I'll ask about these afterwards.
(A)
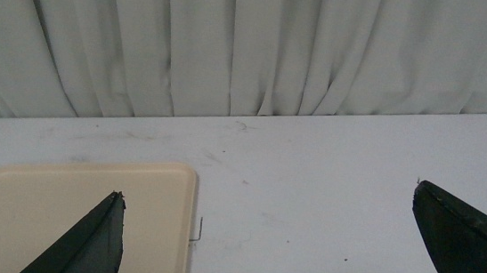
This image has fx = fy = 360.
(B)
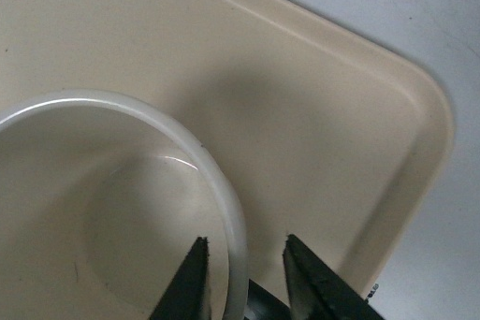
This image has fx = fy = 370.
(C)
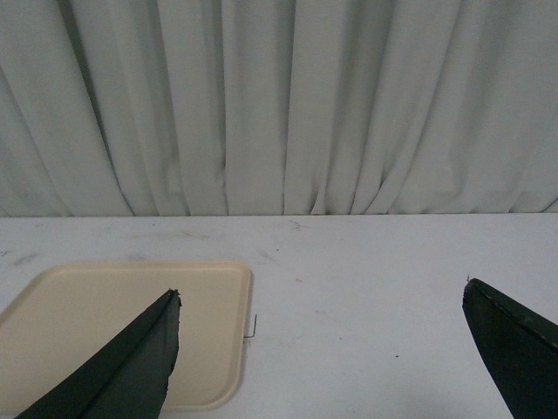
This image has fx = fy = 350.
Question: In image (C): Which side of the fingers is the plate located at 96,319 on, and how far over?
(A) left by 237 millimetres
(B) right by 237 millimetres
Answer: (A) left by 237 millimetres

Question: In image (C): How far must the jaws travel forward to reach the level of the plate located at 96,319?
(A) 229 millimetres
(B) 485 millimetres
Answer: (A) 229 millimetres

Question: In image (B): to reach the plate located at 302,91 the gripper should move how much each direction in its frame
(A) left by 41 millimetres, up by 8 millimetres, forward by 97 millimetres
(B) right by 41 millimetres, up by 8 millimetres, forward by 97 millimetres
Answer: (B) right by 41 millimetres, up by 8 millimetres, forward by 97 millimetres

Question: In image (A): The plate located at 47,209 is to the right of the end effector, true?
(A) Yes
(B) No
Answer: (B) No

